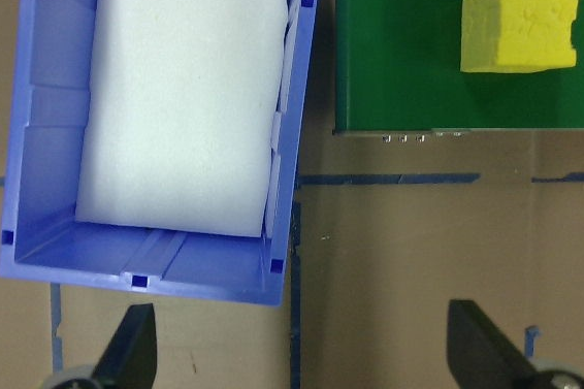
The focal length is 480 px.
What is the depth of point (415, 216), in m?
0.473
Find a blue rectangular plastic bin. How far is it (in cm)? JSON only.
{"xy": [45, 247], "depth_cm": 37.4}
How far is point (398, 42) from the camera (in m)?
0.397
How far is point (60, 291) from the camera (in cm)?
47.9
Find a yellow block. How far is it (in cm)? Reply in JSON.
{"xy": [516, 20], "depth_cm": 33.3}
